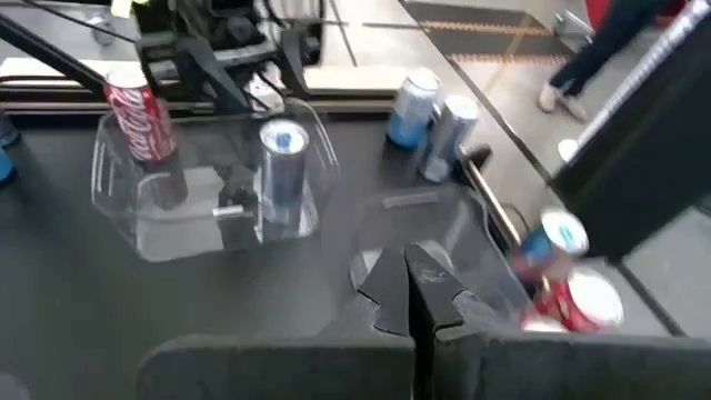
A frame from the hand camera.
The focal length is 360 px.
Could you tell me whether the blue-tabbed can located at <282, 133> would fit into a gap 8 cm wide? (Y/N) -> Y.
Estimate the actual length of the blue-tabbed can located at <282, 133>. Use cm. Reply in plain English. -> In the real world, the longest dimension of the blue-tabbed can located at <282, 133> is about 12.9 cm.
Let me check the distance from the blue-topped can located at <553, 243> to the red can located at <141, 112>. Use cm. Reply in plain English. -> The blue-topped can located at <553, 243> and the red can located at <141, 112> sit about 51.1 cm from each other.
